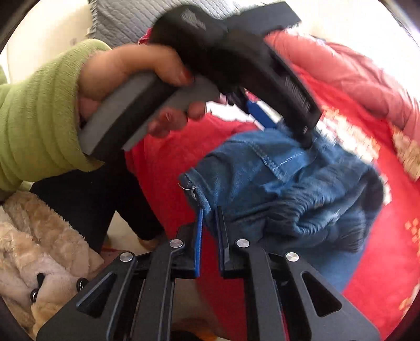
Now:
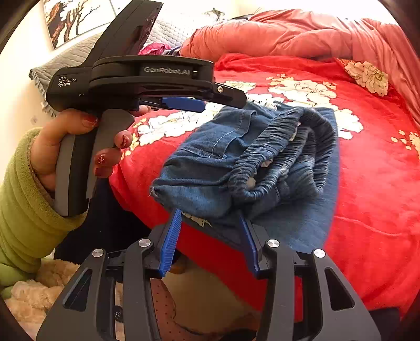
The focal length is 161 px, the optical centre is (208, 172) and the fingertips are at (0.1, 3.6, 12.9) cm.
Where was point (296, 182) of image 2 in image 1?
[346, 232]
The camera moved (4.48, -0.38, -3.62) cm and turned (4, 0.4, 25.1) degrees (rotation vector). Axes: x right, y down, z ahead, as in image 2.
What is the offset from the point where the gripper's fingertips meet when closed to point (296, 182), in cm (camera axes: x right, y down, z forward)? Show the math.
Match in image 1: (346, 232)
Lens distortion: too large to triangulate
Estimated depth ≈ 11.1 cm
Right of the camera ≈ 6.8 cm
Down from the camera ≈ 0.8 cm
From the fingertips = (right, down, depth) − fingertips = (6.8, 0.8, 11.1) − (0.1, 3.6, 12.9) = (6.7, -2.8, -1.8) cm
Between the fingers? no
